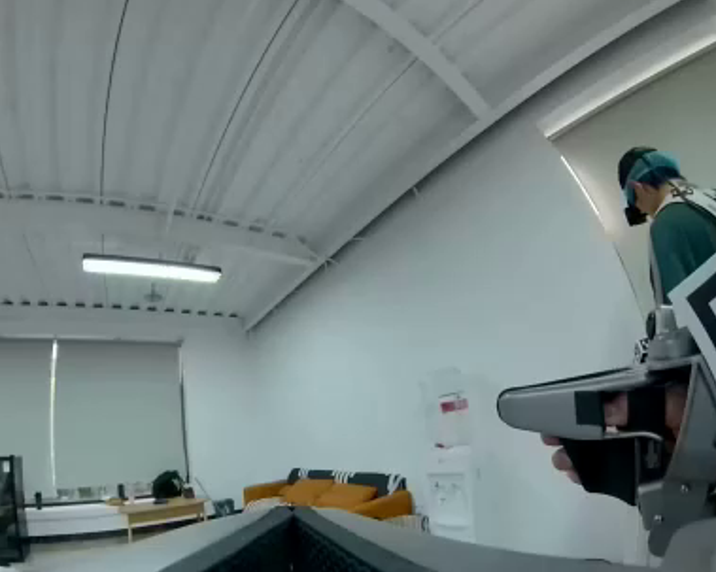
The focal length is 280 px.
> Point [344, 442] vs point [497, 321], which is nearer the lens?
point [497, 321]
> point [248, 355] further from lens than point [133, 427]
(yes/no)
yes
> Please verify whether the lens is less than 1.2 meters from point [59, 352]. (yes/no)
no
> Could you estimate how far point [350, 420] is from the camera (metres)?
2.33 meters
> How much is the distance from point [350, 420] to point [244, 195] (metres)?
2.08 meters
> How far is point [244, 195] from where the picture was taken (metres)?
2.14 meters
